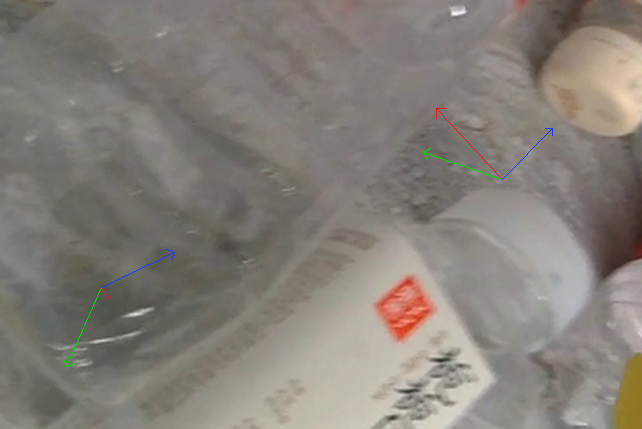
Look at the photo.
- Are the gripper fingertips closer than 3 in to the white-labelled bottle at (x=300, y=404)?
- Yep.
